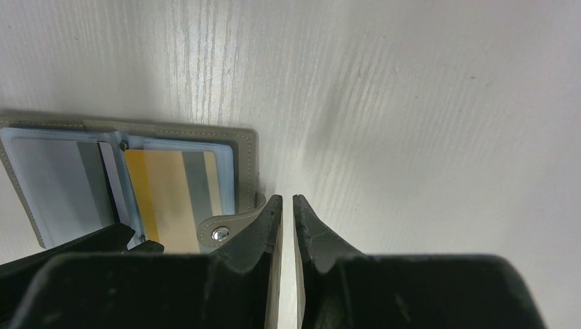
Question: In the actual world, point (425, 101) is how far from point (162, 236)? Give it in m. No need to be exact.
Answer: 0.18 meters

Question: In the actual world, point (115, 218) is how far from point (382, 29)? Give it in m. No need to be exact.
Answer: 0.20 meters

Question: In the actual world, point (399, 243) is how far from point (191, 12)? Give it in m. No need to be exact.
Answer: 0.19 meters

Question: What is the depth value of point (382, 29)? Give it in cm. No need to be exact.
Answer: 15 centimeters

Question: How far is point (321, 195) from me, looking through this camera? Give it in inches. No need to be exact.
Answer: 7 inches

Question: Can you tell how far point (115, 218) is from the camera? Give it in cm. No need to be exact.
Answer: 20 centimeters

